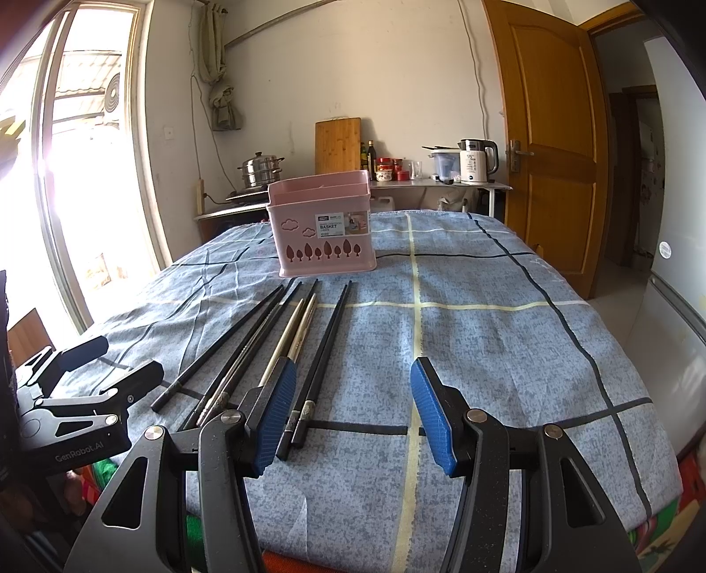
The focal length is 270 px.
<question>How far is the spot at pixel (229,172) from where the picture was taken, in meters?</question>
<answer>1.730</answer>
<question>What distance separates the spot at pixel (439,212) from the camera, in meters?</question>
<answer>0.662</answer>
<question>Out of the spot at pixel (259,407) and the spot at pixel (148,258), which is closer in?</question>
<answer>spot at pixel (259,407)</answer>
